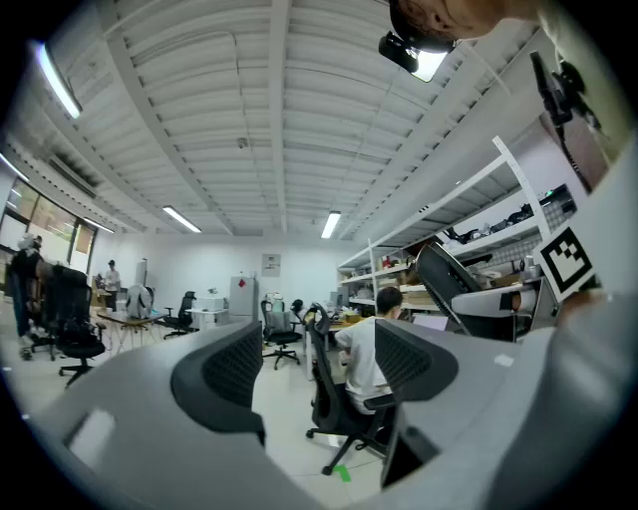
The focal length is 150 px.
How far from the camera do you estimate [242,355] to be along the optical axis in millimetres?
56

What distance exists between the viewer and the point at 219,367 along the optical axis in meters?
0.041

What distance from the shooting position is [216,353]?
4.1 centimetres
